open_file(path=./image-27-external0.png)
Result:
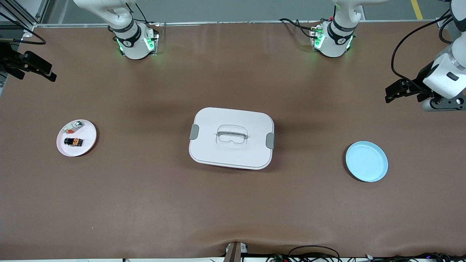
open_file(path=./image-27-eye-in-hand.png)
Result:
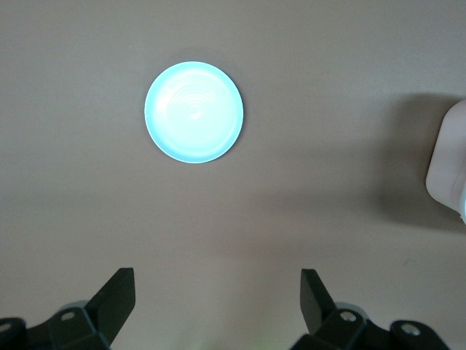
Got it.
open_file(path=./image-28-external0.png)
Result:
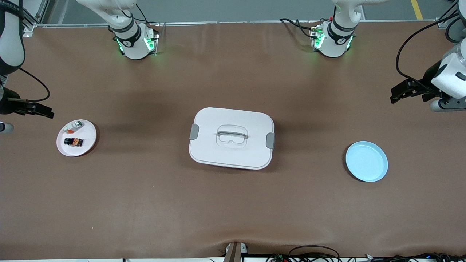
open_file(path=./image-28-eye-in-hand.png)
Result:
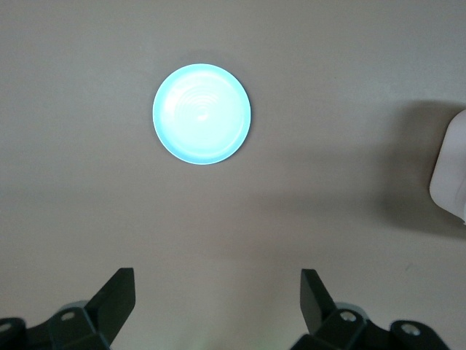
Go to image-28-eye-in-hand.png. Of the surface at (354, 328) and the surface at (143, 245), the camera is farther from the surface at (143, 245).
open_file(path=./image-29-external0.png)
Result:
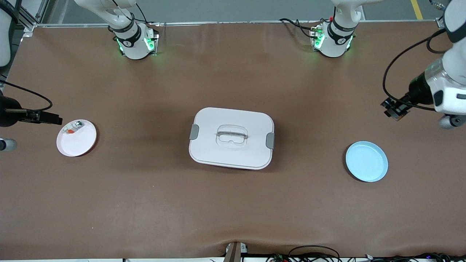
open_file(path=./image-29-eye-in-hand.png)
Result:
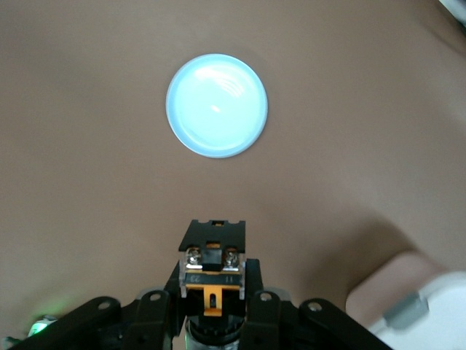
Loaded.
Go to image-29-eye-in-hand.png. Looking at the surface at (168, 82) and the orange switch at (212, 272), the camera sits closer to the orange switch at (212, 272).
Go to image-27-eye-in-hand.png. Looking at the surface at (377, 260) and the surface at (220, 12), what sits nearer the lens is the surface at (220, 12).
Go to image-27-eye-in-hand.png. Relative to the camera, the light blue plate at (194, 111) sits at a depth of 54.1 centimetres.
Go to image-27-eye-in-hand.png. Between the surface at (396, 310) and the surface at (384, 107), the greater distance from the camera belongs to the surface at (396, 310).
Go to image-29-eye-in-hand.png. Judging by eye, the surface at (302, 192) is 56.2 centimetres from the camera.
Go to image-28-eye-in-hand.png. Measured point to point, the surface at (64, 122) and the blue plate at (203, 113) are 28.7 centimetres apart.
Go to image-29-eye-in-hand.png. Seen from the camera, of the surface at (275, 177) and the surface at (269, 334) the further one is the surface at (275, 177).
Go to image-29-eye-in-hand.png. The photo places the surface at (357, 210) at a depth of 56.2 centimetres.
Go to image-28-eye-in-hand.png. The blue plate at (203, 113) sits 54.6 centimetres from the camera.
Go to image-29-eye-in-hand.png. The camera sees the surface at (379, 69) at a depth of 51.2 centimetres.
